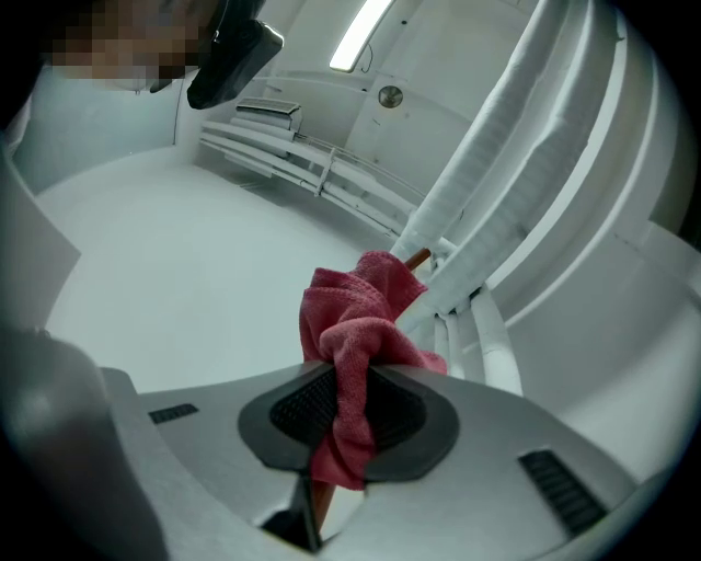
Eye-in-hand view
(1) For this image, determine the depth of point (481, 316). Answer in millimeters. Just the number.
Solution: 415
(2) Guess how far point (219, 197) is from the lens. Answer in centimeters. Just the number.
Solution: 96.9
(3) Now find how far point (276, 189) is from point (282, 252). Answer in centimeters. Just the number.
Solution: 94.7
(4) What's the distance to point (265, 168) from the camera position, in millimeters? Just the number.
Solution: 1132
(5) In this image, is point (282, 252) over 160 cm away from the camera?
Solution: No.
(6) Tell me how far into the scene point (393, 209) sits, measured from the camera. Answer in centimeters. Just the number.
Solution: 120.1
